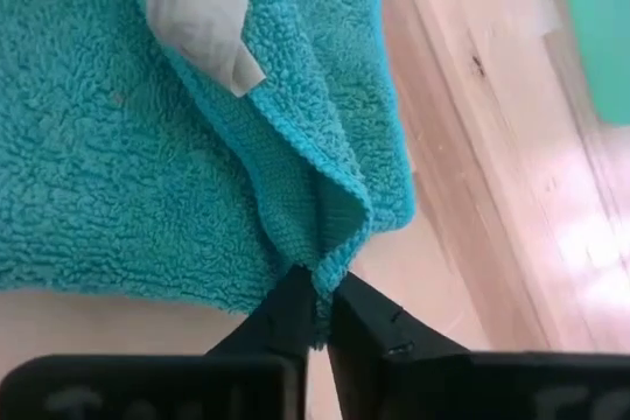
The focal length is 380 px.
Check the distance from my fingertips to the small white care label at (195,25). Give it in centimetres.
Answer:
7.5 cm in a straight line.
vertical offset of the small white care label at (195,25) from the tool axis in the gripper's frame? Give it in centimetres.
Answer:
Shift 6.7 cm up.
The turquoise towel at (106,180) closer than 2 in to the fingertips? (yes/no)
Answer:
No
